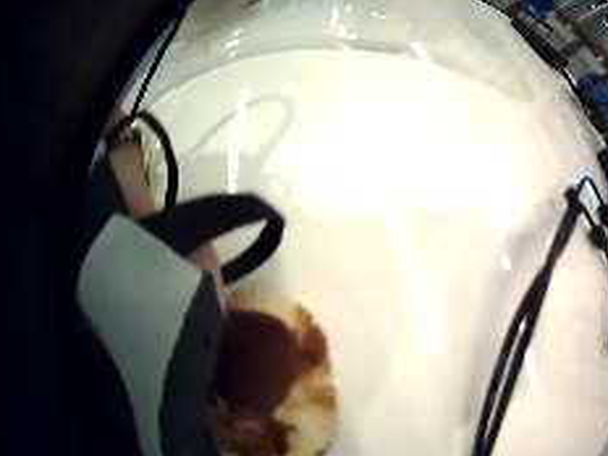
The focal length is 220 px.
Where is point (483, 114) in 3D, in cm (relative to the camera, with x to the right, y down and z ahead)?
(9.8, -7.8, 8.8)

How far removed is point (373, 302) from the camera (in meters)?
0.074

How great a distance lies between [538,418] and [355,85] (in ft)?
0.761

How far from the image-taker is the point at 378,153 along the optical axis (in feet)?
0.281

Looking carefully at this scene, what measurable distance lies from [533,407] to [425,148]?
0.547 ft

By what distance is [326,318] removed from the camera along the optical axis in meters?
0.075

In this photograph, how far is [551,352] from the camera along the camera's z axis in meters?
0.045

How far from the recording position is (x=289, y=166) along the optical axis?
0.294 feet

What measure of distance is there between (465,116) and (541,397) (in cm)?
18.4

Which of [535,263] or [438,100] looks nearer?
[535,263]

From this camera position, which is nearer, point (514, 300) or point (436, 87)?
point (514, 300)

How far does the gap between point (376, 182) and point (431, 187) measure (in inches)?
0.97

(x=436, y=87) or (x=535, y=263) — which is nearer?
(x=535, y=263)

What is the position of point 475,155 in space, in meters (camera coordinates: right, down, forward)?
(0.082, -0.041, 0.081)

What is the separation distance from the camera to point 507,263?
0.066 metres

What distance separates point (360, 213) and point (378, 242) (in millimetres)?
13

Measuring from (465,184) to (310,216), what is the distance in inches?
2.81

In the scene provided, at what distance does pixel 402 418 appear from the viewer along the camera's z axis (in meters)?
0.059

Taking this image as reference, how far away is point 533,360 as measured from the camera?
0.048 m

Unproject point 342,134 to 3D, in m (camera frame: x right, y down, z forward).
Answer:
(0.013, -0.040, 0.090)

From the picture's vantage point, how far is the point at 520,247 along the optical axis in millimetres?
66
